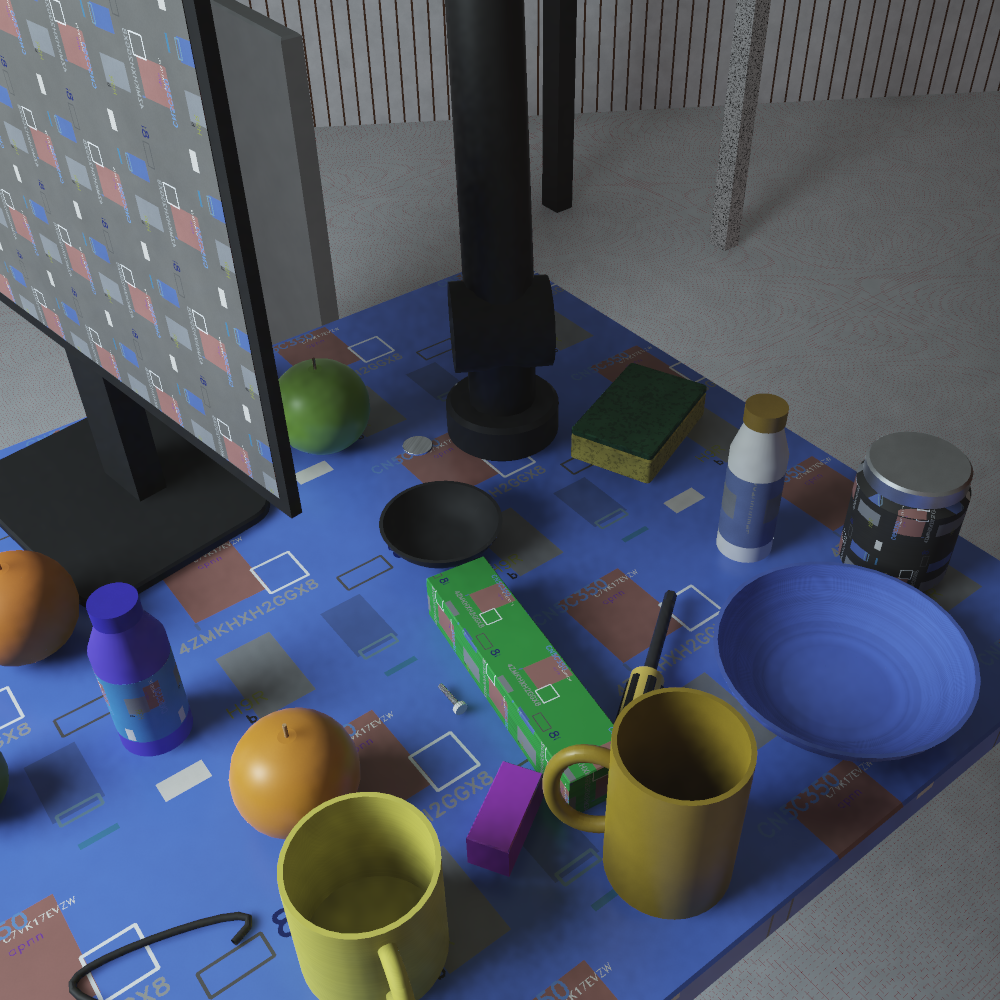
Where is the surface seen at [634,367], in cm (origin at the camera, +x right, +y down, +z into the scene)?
(12.0, -11.8, 99.2)

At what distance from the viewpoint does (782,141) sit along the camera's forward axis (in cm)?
352.5

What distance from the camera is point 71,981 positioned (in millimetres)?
604

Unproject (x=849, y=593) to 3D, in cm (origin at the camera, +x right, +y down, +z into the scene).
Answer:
(24.7, 6.6, 78.8)

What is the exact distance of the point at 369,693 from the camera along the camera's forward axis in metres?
0.757

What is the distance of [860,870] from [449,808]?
1122 mm

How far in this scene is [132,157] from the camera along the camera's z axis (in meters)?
0.589

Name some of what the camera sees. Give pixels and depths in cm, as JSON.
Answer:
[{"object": "sponge", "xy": [638, 422], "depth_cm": 93.0}, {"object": "block", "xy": [505, 818], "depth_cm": 65.0}]

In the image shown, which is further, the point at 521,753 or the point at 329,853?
the point at 521,753

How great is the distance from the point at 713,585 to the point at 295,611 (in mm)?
309

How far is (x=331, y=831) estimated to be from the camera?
0.608m

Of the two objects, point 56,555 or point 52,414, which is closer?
point 56,555

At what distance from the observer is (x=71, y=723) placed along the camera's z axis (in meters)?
0.743

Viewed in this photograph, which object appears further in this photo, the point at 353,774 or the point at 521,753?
the point at 521,753

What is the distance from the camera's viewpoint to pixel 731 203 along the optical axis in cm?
290.1

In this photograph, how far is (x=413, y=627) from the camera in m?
0.802

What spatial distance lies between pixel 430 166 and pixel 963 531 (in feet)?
6.630

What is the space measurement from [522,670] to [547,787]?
0.110 m
